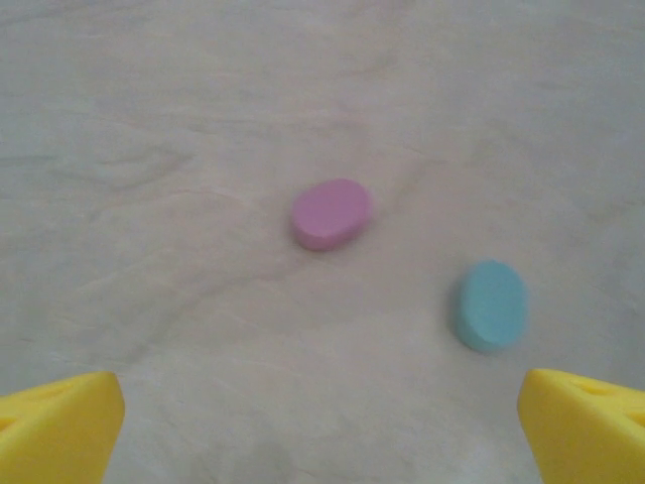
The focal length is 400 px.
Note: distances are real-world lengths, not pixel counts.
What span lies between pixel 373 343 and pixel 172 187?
0.182m

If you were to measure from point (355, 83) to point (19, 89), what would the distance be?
28.7cm

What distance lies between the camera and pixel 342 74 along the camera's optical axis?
379 mm

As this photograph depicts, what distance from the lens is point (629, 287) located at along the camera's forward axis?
0.973 feet

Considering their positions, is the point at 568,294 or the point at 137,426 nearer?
the point at 137,426

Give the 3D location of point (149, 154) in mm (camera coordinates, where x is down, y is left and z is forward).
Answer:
(-69, 130, 305)

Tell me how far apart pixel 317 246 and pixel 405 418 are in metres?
0.120

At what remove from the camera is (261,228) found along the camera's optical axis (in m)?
0.285

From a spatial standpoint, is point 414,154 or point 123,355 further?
point 414,154

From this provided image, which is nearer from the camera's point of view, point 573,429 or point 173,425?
point 573,429

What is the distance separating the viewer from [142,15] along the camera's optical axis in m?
0.389

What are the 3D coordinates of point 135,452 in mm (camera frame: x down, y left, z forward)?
(111, 96, 208)

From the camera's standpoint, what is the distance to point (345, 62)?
389 mm

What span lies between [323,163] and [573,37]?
375 millimetres

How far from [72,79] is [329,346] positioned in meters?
0.312

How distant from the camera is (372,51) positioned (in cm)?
40.2

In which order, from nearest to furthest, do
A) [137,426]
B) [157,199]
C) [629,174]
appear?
[137,426], [157,199], [629,174]

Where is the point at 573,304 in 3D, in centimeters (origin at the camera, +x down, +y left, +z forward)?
(4.4, -18.6, 28.4)

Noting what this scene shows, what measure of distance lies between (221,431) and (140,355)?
6.5 centimetres

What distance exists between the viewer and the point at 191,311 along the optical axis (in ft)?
0.817

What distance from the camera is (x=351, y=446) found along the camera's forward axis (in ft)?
0.728

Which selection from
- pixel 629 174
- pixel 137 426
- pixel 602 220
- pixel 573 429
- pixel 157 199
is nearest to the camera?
pixel 573 429

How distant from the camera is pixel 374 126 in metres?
0.349
